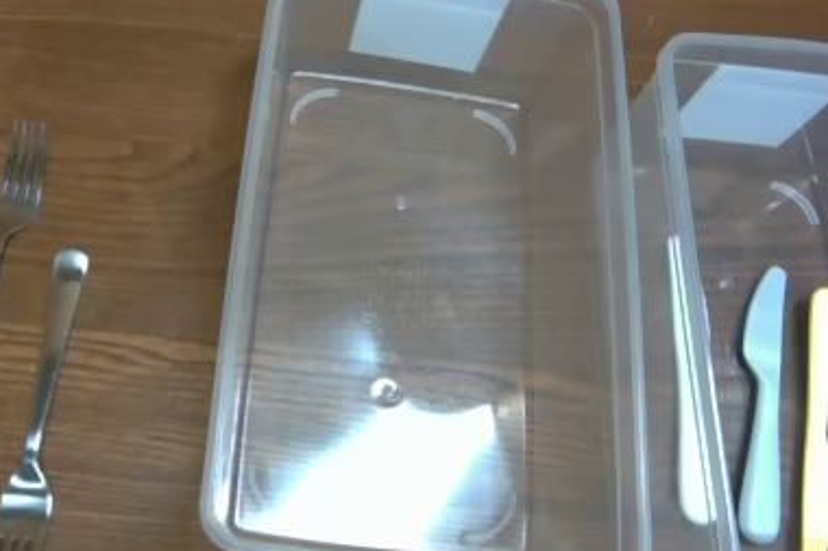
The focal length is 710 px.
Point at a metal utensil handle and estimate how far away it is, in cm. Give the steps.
Position in the image: (72, 262)
Endpoints: (40, 447), (73, 249)
Apparent size = sqrt((73 - 40)**2 + (447 - 249)**2) = 201 px
Real size ~ 11.2 cm
Depth = focal length * real size / apparent size = 710 * 11.2 / 201 = 39.6 cm
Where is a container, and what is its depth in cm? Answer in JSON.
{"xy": [425, 460], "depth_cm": 38.8}
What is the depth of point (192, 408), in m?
0.381
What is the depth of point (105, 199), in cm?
41.4
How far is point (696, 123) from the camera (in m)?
0.434
